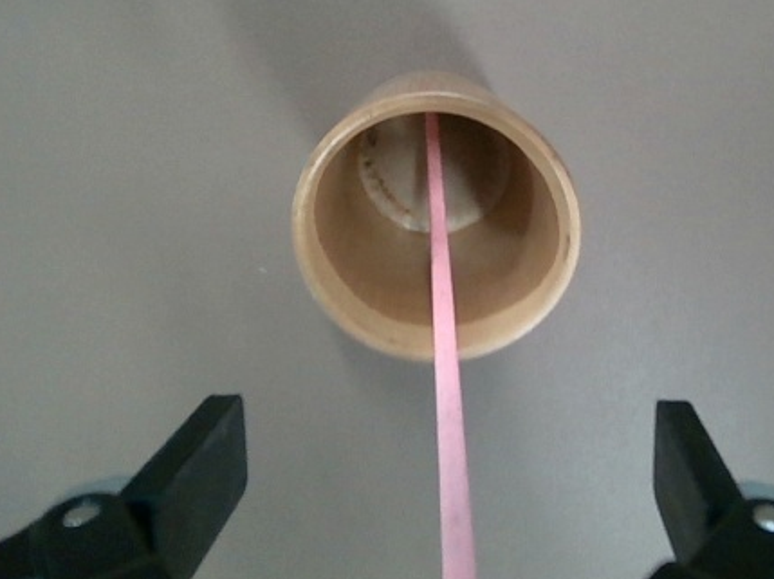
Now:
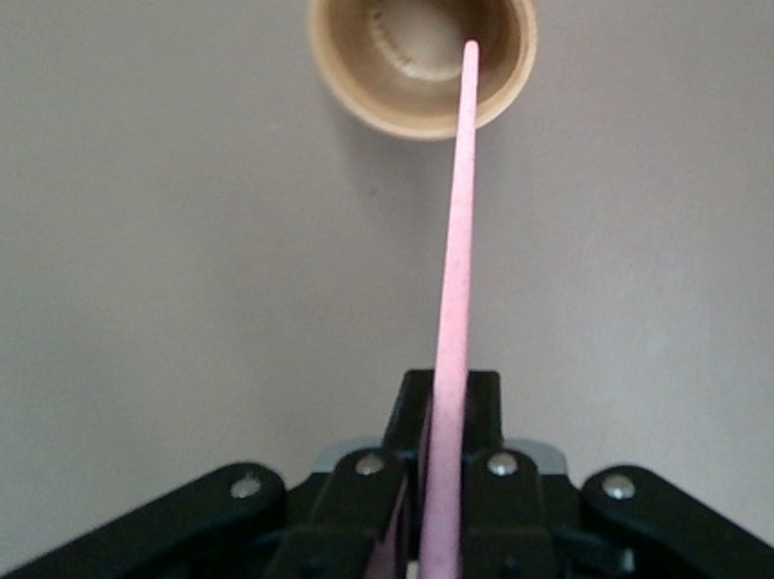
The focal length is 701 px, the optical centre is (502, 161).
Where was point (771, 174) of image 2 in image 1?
out of view
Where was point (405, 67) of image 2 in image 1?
[403, 219]
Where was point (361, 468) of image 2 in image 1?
on the gripper
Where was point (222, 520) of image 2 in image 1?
on the gripper
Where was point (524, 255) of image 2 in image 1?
[546, 426]
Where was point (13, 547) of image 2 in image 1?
out of view
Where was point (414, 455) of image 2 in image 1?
on the gripper
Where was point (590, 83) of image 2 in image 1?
[624, 224]
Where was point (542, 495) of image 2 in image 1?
on the gripper
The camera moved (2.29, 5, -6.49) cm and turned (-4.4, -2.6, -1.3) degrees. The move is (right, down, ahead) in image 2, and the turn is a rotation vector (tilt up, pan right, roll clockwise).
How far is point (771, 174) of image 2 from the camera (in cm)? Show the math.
In image 1: out of view, so can't triangulate
Depth by eye ≈ 41.9 cm
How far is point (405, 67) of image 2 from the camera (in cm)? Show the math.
In image 1: (403, 219)
Lens distortion: small
Corrected for the turn = (403, 219) rotated by (4.4, 2.6, 1.3) degrees = (435, 163)
Disparity in y = 163 − 67 = 96 px
Pixels from centre = 163 − 161 = 2 px
Depth = (focal length × move down − pixels from centre × move ahead) / disparity = (701 × 5 − 2 × (-6.49)) / 96 = (3505 − (-12.98)) / 96 = 3517.98 / 96 = 36.6 cm
